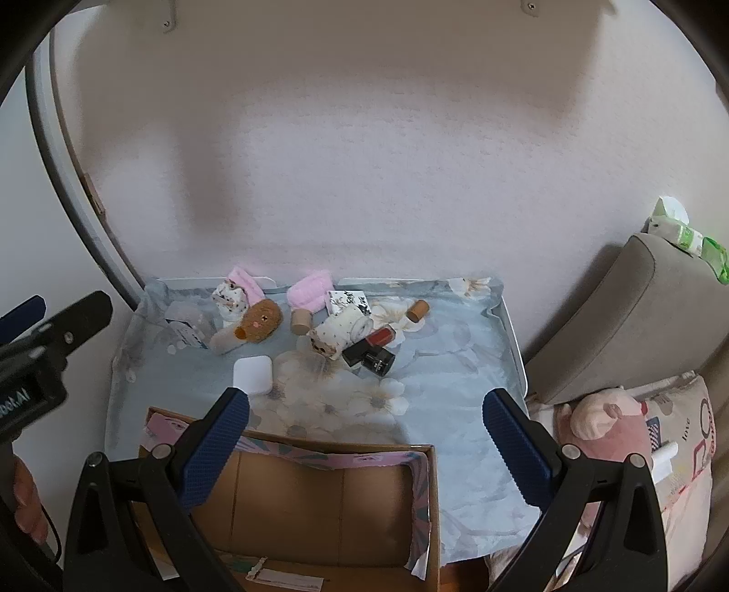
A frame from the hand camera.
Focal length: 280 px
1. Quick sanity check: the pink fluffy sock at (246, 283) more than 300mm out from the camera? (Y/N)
Y
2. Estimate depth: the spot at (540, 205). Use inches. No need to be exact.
12in
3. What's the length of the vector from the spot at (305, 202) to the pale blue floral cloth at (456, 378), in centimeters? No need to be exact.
31cm
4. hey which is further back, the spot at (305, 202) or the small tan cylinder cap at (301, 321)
the small tan cylinder cap at (301, 321)
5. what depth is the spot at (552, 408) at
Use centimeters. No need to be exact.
50cm
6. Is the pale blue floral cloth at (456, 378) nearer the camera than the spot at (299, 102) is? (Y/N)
N
